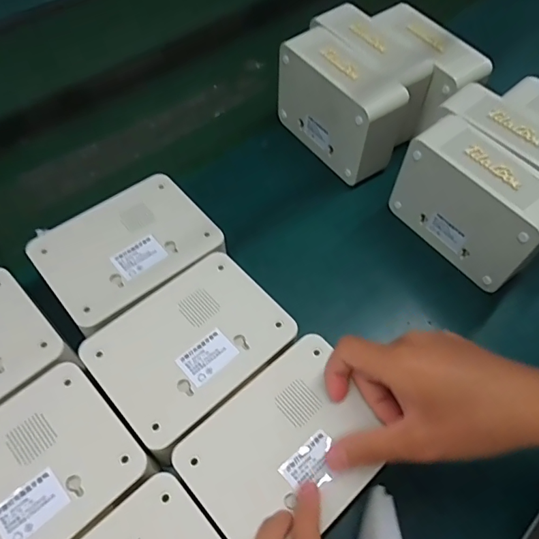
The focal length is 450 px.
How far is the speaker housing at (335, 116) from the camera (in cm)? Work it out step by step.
Endpoints: (280, 46), (392, 151)
Actual size ≈ 16.8 cm
Size in pixels = √((392 − 280)² + (151 − 46)²) = 154 px
Depth = focal length × actual size / size in pixels = 450 × 16.8 / 154 = 49.1 cm
